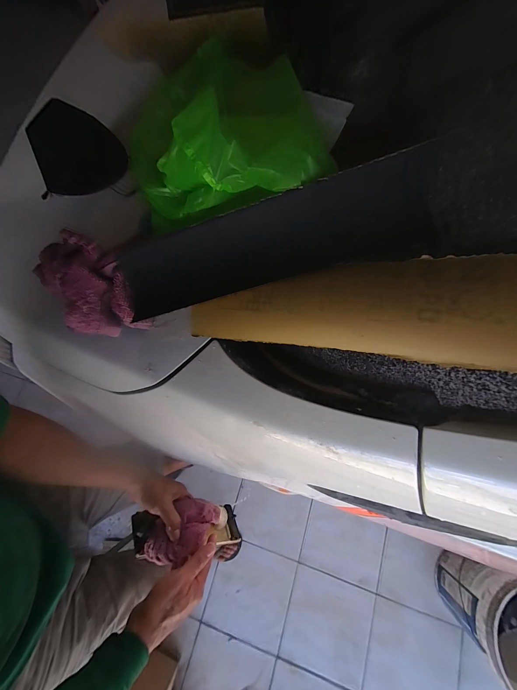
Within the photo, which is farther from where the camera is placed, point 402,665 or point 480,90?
point 402,665

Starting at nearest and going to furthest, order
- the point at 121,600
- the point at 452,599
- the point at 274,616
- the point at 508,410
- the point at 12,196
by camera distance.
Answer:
the point at 508,410
the point at 12,196
the point at 121,600
the point at 452,599
the point at 274,616

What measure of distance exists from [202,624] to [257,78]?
1554mm

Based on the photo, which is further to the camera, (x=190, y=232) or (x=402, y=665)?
(x=402, y=665)

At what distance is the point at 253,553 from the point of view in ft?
3.47

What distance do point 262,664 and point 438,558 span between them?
2.487 ft

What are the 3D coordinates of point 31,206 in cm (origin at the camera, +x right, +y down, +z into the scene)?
(-38.3, -23.3, 44.7)

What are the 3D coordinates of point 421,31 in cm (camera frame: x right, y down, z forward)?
(15.6, -29.9, 25.3)

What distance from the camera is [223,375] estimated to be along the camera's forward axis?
0.25 m

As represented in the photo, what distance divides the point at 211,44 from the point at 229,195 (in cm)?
22.0

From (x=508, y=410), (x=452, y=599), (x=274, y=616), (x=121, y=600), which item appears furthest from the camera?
(x=274, y=616)

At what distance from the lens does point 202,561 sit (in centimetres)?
40.3

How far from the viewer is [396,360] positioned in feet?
0.67

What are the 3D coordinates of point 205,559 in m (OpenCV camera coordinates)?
(-0.082, 0.330, 0.407)

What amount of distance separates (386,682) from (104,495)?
1240 millimetres

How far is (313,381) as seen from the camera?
0.24 meters

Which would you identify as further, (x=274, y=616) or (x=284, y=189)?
(x=274, y=616)

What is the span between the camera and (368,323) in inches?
7.48

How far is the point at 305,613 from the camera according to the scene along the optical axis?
3.287 ft

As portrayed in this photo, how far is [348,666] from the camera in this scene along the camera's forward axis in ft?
3.14

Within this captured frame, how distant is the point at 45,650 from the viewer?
415mm

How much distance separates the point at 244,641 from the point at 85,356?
4.256 feet

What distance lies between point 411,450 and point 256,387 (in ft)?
0.41
